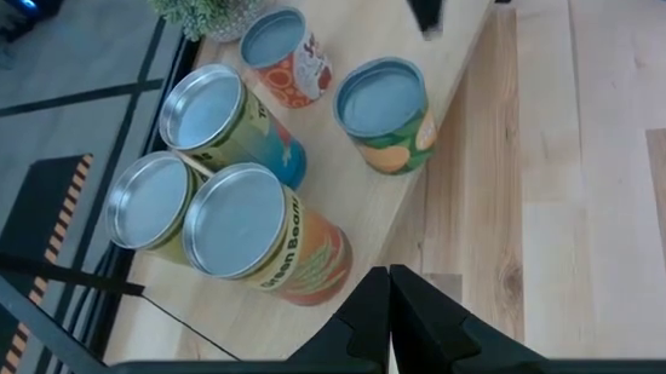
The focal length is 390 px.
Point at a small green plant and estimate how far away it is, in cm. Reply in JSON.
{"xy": [194, 10], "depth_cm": 42.6}
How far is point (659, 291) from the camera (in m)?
0.254
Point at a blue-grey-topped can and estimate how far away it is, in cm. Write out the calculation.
Pixel: (385, 119)
Edges: (370, 62), (399, 173)
Size in the image = √((399 − 370)² + (173 − 62)²) = 115 px
True size ≈ 8.1 cm
Depth = focal length × true size / size in the image = 390 × 8.1 / 115 = 27.5 cm
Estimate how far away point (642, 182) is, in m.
0.279
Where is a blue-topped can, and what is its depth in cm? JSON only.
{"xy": [218, 125], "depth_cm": 25.3}
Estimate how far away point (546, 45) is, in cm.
34.3
